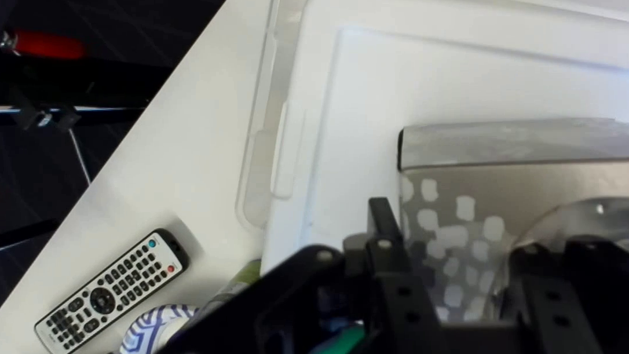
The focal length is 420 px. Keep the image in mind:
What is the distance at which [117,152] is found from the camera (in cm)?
44.5

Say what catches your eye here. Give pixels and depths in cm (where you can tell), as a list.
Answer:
- box (506, 185)
- lid (355, 109): 25.1 cm

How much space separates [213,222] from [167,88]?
140 mm

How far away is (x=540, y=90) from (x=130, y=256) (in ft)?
1.288

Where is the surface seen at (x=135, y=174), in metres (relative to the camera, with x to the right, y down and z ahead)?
(-0.184, -0.003, 0.443)

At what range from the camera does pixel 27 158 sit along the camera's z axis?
4.735ft

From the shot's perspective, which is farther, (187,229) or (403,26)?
(187,229)

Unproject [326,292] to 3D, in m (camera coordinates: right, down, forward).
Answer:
(0.003, 0.032, 0.115)

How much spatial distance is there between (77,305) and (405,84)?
419 millimetres

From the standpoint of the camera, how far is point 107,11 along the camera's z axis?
52.39 inches

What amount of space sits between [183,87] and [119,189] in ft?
0.429

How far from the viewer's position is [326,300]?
0.388 feet

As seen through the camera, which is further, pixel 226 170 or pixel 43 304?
pixel 43 304

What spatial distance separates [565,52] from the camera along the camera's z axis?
0.713 feet

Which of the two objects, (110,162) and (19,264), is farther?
(19,264)

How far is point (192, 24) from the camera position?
4.207ft

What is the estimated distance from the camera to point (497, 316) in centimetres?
8.9

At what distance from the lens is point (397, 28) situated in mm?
236
